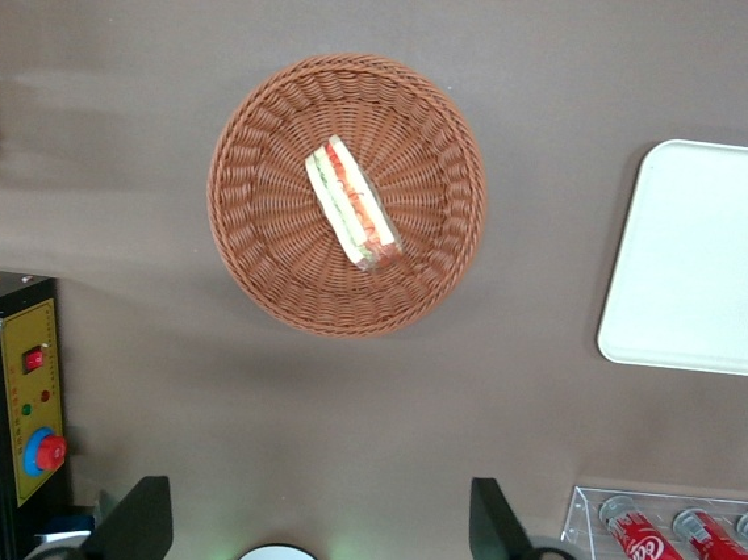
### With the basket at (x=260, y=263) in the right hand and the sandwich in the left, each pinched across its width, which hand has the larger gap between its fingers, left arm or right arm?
Right arm

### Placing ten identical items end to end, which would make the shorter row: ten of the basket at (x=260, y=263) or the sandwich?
The sandwich

